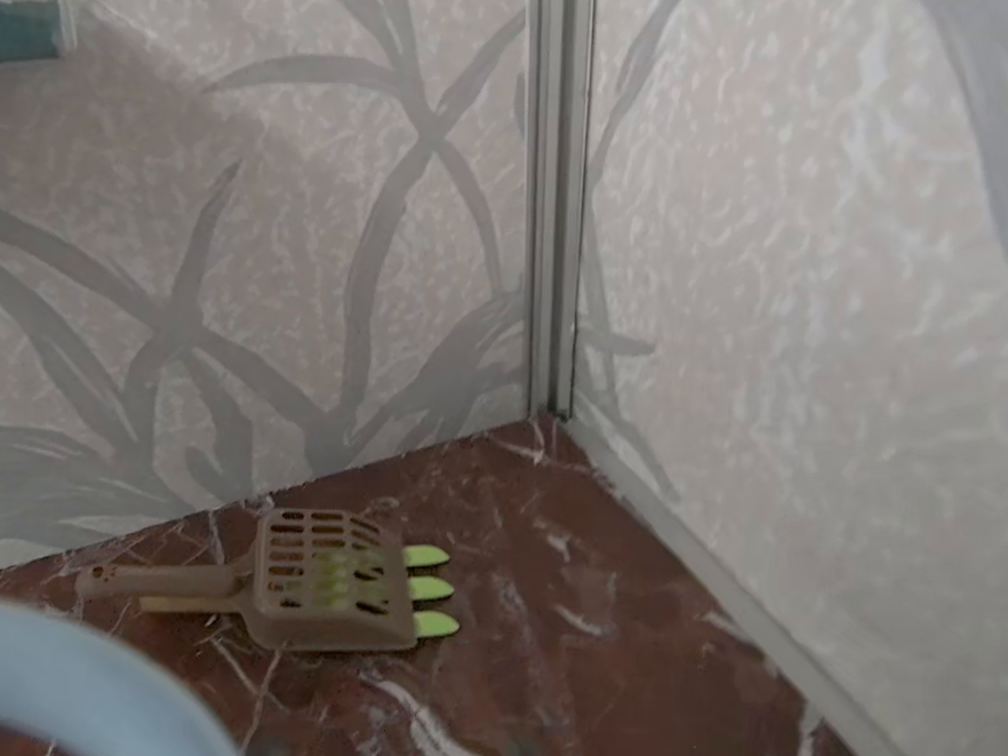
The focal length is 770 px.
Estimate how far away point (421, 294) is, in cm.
60.1
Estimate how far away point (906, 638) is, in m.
0.38
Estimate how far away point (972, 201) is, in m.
0.31
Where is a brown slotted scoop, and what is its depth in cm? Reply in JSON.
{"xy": [319, 590], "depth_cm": 44.4}
